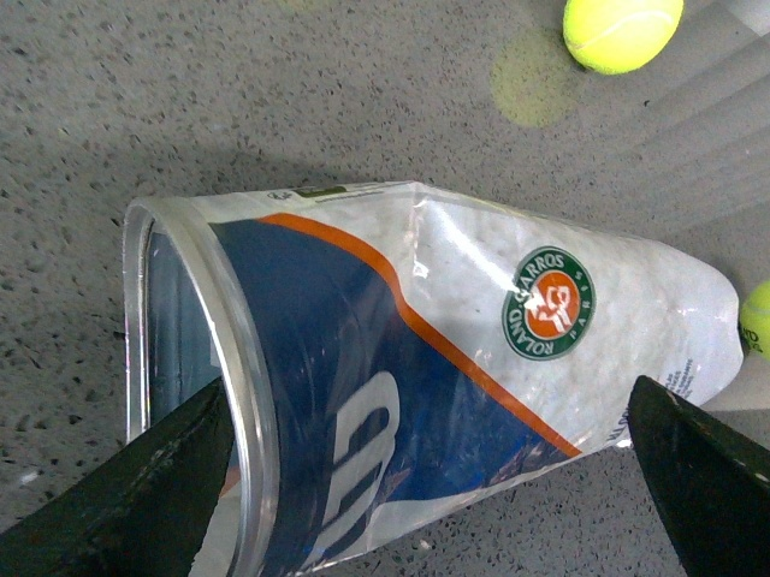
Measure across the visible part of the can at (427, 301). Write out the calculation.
Real size ≈ 8.6 cm
Endpoints: (420, 184), (442, 515)
Apparent size = √((442 − 420)² + (515 − 184)²) = 332 px
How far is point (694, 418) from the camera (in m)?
0.09
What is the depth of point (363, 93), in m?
0.20
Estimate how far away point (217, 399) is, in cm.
9.3
